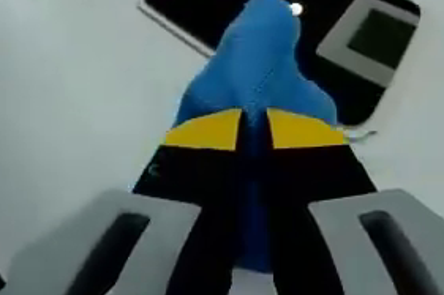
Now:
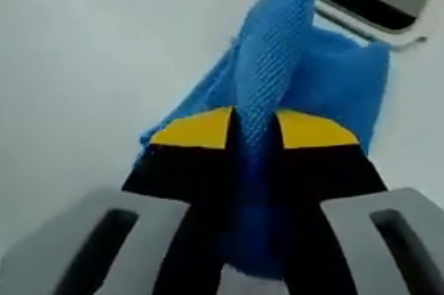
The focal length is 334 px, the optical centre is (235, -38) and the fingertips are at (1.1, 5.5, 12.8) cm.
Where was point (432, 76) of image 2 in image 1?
[391, 157]
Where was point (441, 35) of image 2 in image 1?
[399, 124]
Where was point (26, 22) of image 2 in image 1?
[44, 99]
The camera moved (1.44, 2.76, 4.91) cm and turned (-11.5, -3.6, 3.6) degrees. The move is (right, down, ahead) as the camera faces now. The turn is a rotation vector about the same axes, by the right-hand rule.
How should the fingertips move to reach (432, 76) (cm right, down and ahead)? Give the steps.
In image 1: (391, 157)
Lens distortion: too large to triangulate
Depth: about 13.7 cm
Right of the camera: about 9.7 cm
Down from the camera: about 5.6 cm
From the fingertips = (right, down, depth) - fingertips = (9.7, 5.6, 13.7) - (1.1, 5.5, 12.8) = (8.6, 0.1, 0.9) cm
Is that point where the fingertips would close? no
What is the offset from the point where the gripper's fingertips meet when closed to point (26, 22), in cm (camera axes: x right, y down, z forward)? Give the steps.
In image 1: (44, 99)
Lens distortion: significant, but it mostly cancels in the depth
Corrected for the turn = (44, 99) rotated by (11.5, 3.6, -3.6) degrees = (87, 33)
Shift in x = 87 - 26 = 61 px
Pixels from centre = 87 - 235 = -148 px
Depth = (focal length * move right - pixels from centre * move ahead) / shift = (334 * 1.44 - (-148) * 4.91) / 61 = (480.96 - (-726.68)) / 61 = 1207.64 / 61 = 19.8 cm
Right of the camera: about -14.7 cm
Down from the camera: about 4.2 cm
From the fingertips = (right, down, depth) - fingertips = (-14.7, 4.2, 19.8) - (1.1, 5.5, 12.8) = (-15.8, -1.3, 7.0) cm
Is that point where the fingertips would close? no
